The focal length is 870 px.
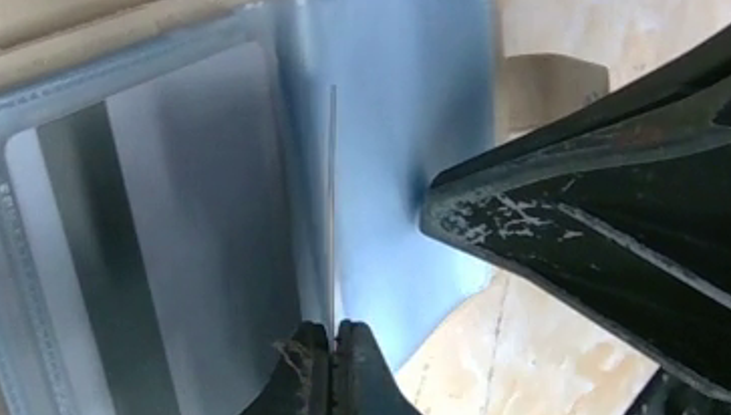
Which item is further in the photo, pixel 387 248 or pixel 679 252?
pixel 387 248

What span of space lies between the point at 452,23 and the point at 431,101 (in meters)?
0.018

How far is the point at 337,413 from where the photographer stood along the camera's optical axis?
102 millimetres

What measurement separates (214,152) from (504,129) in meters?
0.098

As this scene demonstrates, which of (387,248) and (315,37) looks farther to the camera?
(387,248)

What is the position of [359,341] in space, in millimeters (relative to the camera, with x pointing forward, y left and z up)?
(131, 1, -20)

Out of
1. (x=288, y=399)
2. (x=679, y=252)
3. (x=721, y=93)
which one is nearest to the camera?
(x=288, y=399)

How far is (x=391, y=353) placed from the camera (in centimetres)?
21.0

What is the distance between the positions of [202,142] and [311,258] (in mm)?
41

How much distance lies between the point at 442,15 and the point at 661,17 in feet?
0.466

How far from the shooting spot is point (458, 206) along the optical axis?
20.0cm

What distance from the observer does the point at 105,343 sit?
144 mm

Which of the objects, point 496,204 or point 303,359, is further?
point 496,204

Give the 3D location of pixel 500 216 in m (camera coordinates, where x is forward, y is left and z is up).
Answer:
(0.196, -0.030, -0.002)

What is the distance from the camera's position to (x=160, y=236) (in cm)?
14.8

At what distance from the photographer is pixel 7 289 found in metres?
0.130

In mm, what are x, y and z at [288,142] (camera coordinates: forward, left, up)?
(171, 15, 13)

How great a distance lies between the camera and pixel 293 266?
178 millimetres

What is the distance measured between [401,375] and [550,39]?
105mm

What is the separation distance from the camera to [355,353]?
0.406 ft

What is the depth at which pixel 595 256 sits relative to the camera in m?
0.192

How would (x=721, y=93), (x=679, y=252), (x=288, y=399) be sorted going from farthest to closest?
1. (x=679, y=252)
2. (x=721, y=93)
3. (x=288, y=399)
